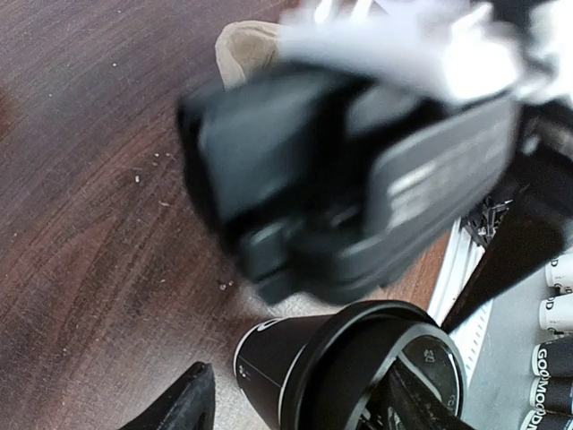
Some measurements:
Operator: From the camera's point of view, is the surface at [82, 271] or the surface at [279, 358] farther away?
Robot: surface at [82, 271]
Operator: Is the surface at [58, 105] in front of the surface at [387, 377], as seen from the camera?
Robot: Nope
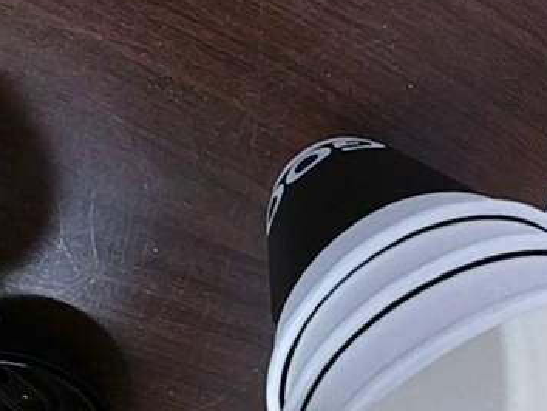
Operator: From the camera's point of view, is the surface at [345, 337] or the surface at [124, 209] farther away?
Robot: surface at [124, 209]
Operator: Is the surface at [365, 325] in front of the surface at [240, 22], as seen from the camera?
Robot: Yep
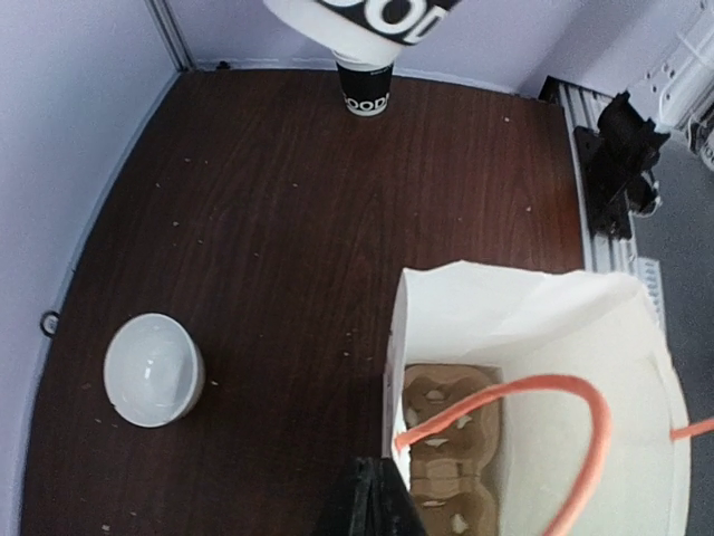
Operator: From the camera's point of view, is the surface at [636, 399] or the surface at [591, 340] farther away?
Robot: surface at [591, 340]
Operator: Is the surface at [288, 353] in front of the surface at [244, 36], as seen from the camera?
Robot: Yep
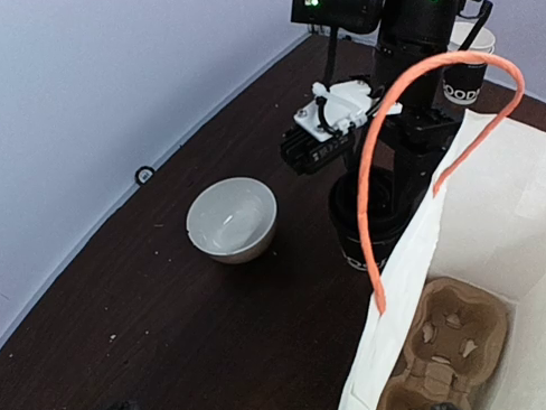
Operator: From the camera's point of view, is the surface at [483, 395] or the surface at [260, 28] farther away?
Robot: surface at [260, 28]
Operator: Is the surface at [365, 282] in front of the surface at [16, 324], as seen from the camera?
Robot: Yep
